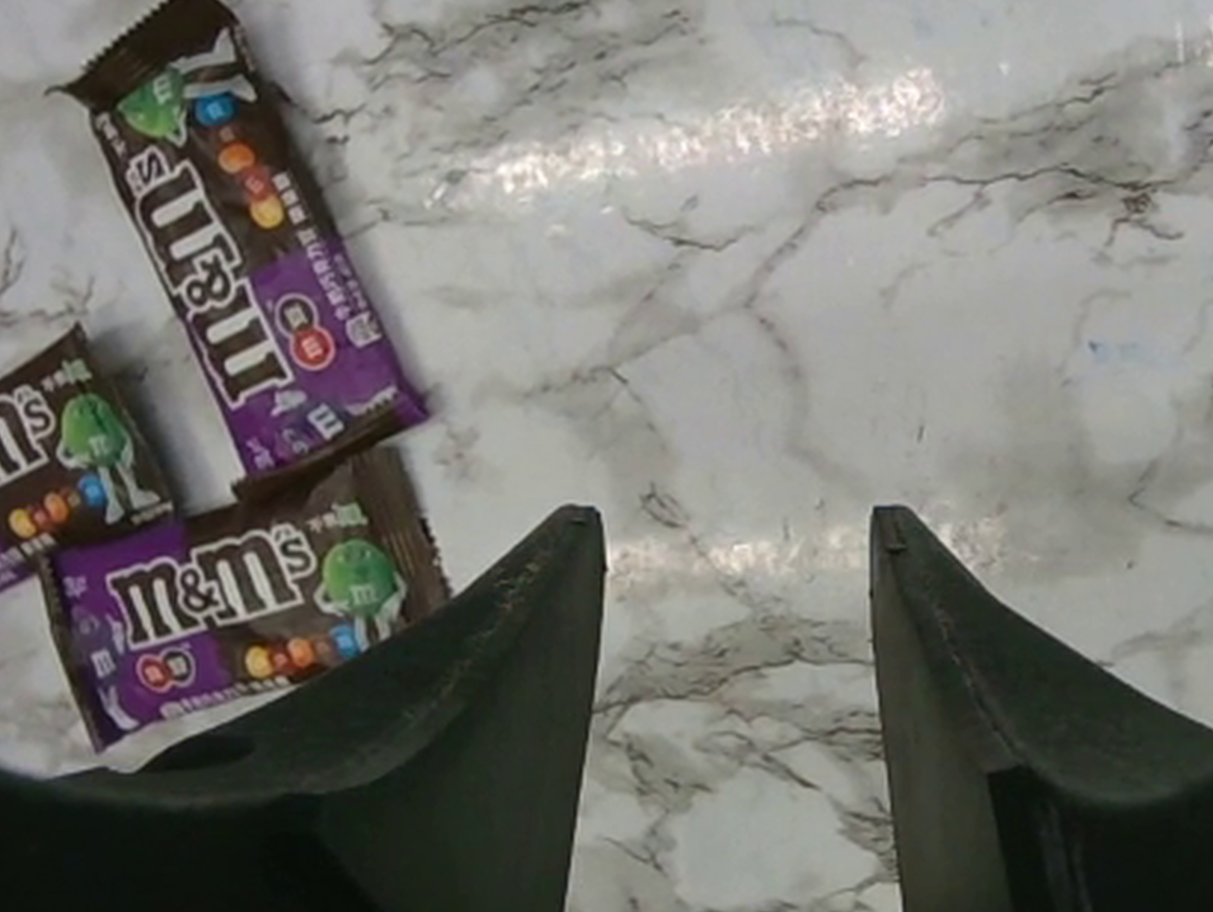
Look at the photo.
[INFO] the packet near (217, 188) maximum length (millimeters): 122
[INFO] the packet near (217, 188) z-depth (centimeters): 30.3
